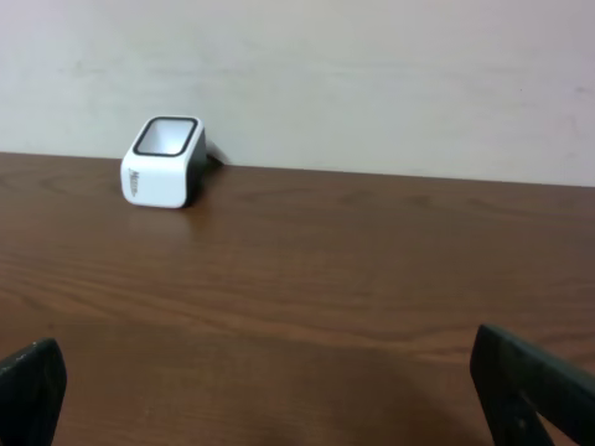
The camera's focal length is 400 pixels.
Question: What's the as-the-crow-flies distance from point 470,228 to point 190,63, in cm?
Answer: 43.5 cm

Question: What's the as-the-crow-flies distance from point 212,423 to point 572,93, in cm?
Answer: 58.0 cm

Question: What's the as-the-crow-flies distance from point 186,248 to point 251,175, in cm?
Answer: 20.7 cm

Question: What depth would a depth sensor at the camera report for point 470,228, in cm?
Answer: 50.0 cm

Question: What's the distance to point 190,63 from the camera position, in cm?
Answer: 56.4 cm

